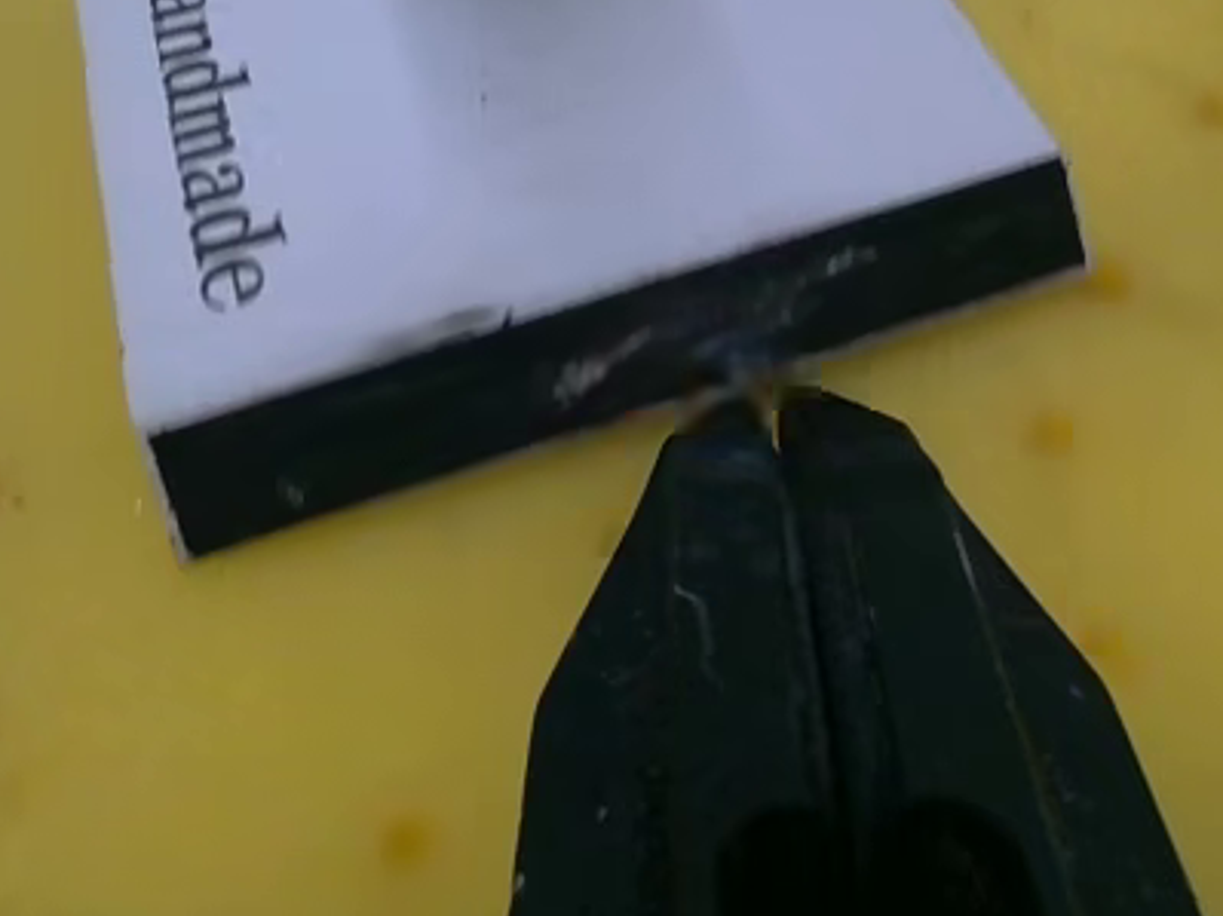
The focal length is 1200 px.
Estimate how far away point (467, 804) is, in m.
0.09
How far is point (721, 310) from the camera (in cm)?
10.3
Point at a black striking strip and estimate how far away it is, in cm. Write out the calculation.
Location: (311, 451)
Opposite edges: (169, 497), (1073, 216)
Size in the image = √((1073 - 169)² + (497 - 216)²) = 947 px
Actual size ≈ 8.2 cm
Distance from the camera = focal length · actual size / size in the image = 1200 · 8.2 / 947 = 10.4 cm
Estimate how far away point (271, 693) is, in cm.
9.0
